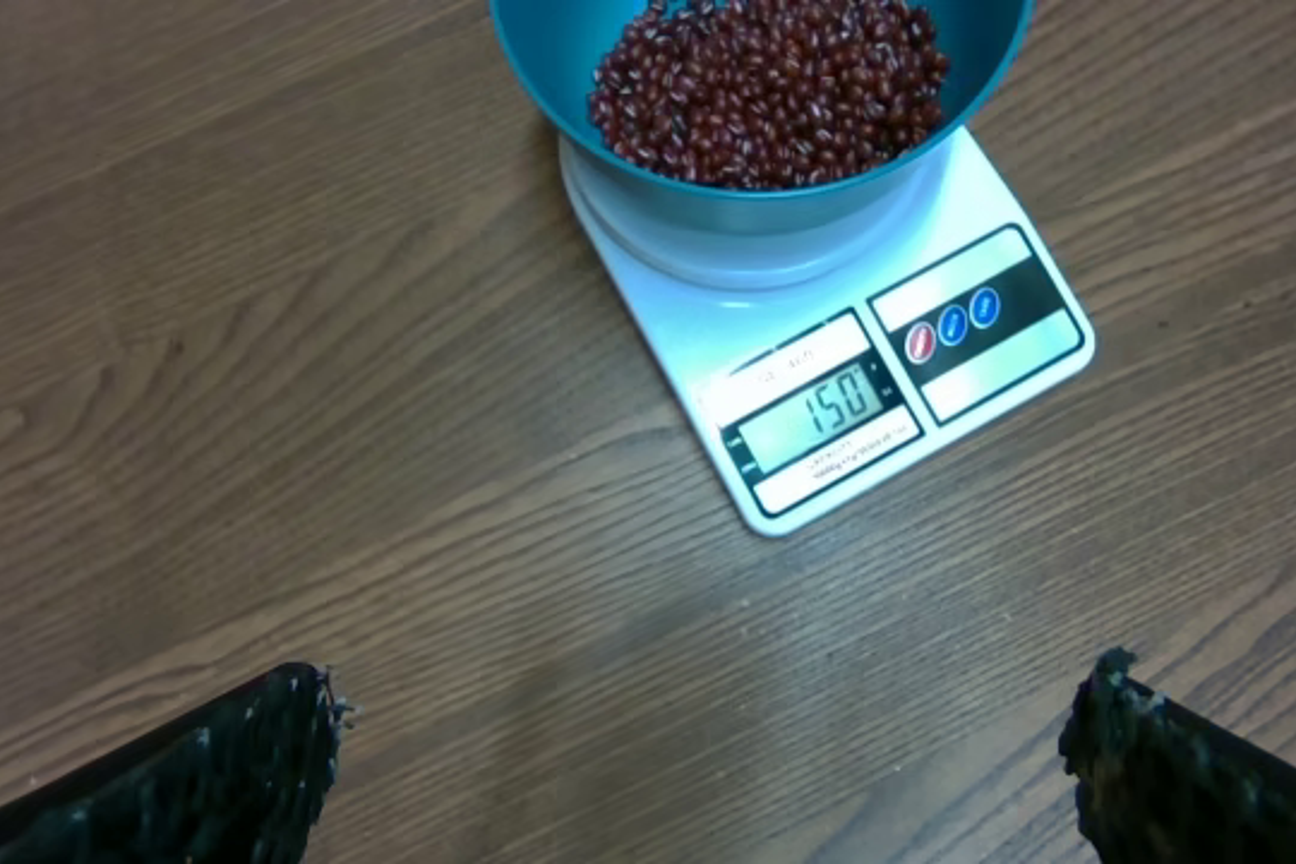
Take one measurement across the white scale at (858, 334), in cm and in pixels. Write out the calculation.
True size ≈ 15.1 cm
Edge pixels: (653, 349), (990, 164)
Size in the image = √((990 - 653)² + (349 - 164)²) = 384 px
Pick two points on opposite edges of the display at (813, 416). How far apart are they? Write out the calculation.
True size ≈ 5.1 cm
Edge pixels: (752, 450), (869, 385)
Size in the image = √((869 - 752)² + (450 - 385)²) = 134 px
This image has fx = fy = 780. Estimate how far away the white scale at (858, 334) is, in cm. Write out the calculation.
Depth = focal length · true size / size in the image = 780 · 15.1 / 384 = 30.7 cm
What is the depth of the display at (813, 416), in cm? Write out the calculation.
Depth = focal length · true size / size in the image = 780 · 5.1 / 134 = 29.7 cm
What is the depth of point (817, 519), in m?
0.301
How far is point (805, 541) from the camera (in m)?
0.299
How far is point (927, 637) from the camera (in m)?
0.290
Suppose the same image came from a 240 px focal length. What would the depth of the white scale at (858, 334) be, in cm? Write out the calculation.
Depth = focal length · true size / size in the image = 240 · 15.1 / 384 = 9.4 cm
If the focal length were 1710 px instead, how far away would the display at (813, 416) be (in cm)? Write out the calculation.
Depth = focal length · true size / size in the image = 1710 · 5.1 / 134 = 65.1 cm
